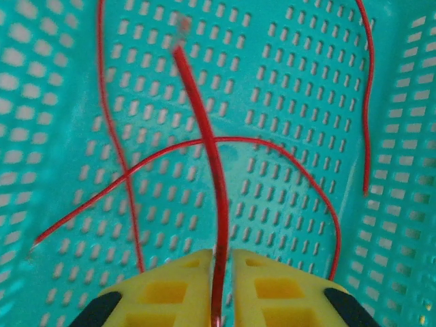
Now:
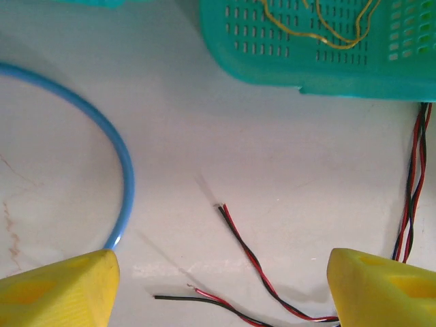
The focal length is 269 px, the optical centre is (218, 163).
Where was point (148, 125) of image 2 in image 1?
out of view
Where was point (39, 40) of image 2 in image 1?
out of view
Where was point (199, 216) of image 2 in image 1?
out of view
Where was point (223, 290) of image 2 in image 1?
out of view
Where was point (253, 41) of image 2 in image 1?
out of view
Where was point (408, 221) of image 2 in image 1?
out of view
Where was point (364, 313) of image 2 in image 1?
on the gripper
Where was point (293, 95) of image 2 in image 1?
out of view
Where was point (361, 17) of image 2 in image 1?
out of view
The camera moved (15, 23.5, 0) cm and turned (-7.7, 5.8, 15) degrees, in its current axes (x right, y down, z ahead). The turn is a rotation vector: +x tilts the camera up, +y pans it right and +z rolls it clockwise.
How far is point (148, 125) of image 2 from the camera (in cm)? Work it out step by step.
Match in image 1: out of view, so can't triangulate
Estimated depth ≈ 23.3 cm
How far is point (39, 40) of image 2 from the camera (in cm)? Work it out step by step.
Match in image 1: out of view, so can't triangulate
Estimated depth ≈ 20.2 cm
